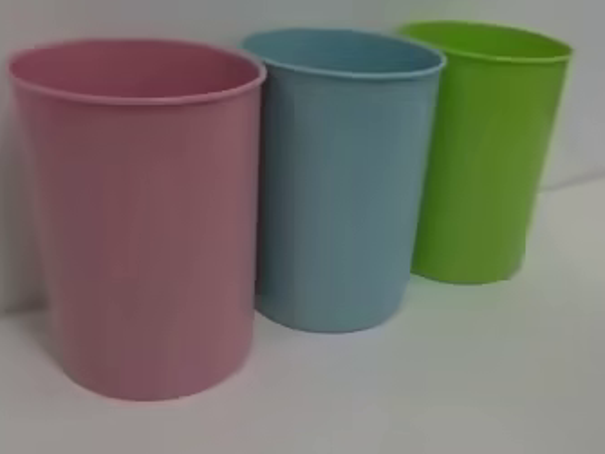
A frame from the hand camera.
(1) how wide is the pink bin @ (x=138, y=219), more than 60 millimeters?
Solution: yes
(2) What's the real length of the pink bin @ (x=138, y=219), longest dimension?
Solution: 267 millimeters
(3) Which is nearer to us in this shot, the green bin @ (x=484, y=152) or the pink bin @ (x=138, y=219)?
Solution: the pink bin
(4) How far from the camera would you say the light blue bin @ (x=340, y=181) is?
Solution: 539 millimeters
